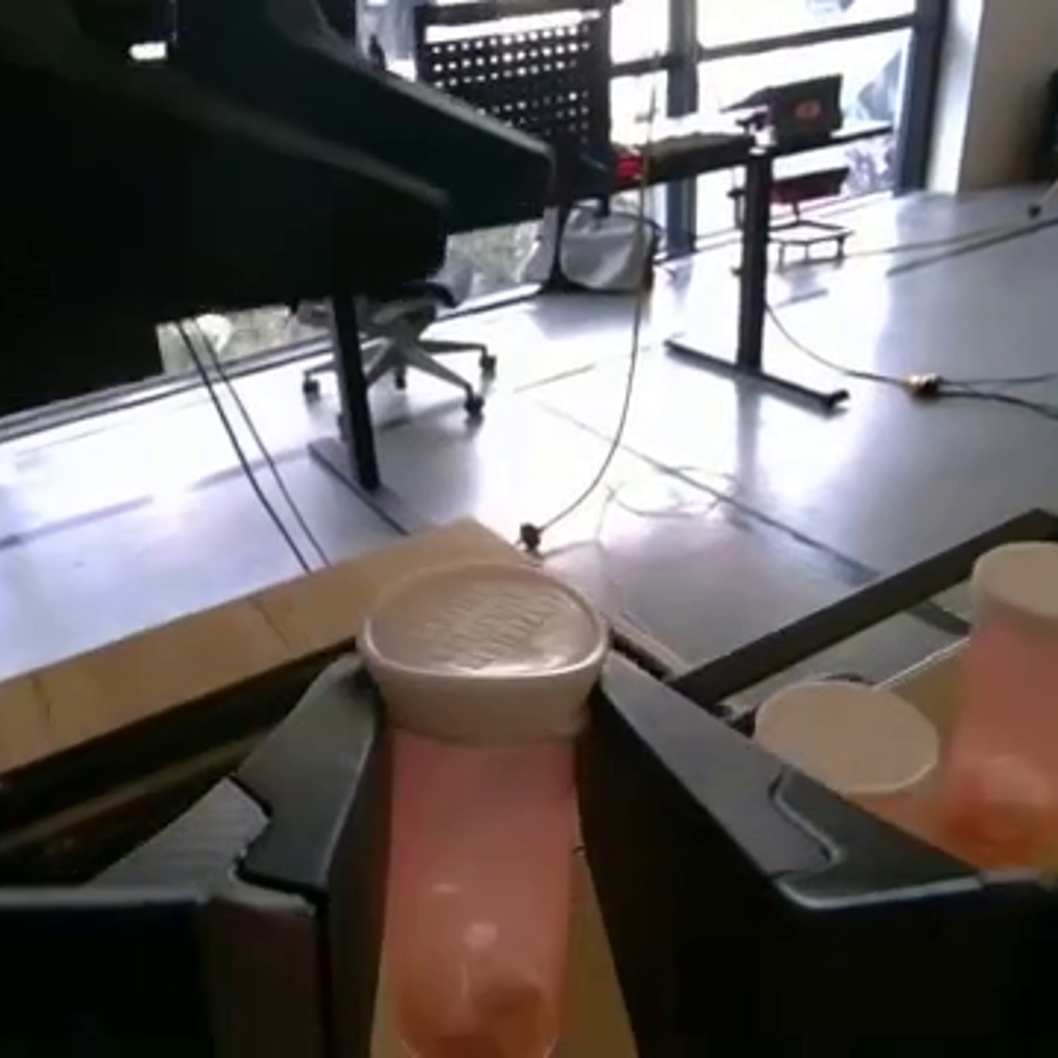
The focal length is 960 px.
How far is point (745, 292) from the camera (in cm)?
299.2
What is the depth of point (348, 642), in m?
0.52
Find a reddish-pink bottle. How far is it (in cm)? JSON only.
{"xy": [1056, 598], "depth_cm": 17.2}
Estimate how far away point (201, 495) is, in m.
2.82
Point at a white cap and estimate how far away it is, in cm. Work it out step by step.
Pixel: (480, 636)
Endpoints: (362, 653), (603, 653)
Apparent size = 603 − 362 = 241 px
Real size ≈ 2.4 cm
Distance = focal length × real size ÷ apparent size = 960 × 2.4 ÷ 241 = 9.6 cm
